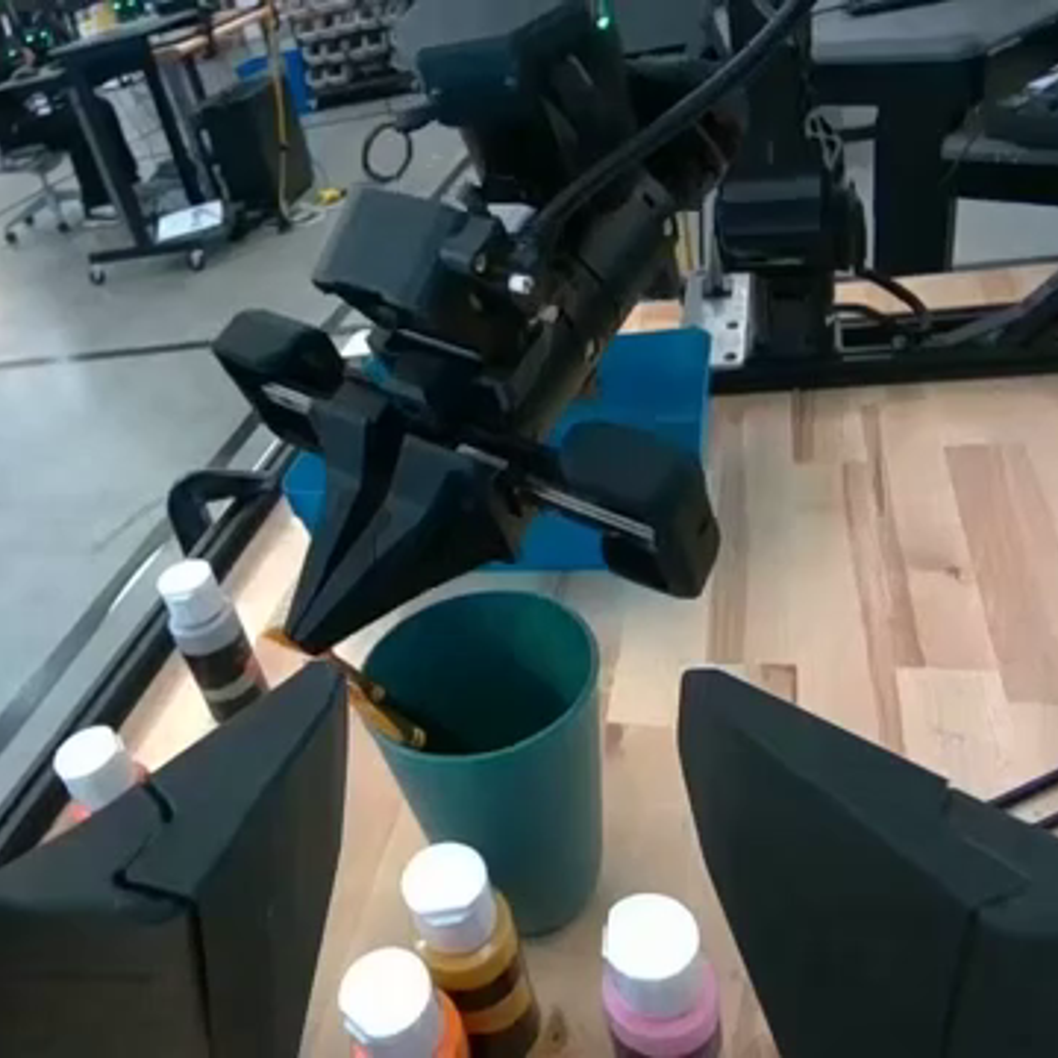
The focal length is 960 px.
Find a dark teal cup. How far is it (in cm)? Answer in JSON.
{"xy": [483, 665], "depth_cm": 37.6}
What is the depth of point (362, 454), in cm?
30.8
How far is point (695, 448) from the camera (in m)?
0.638
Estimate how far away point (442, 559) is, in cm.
31.3
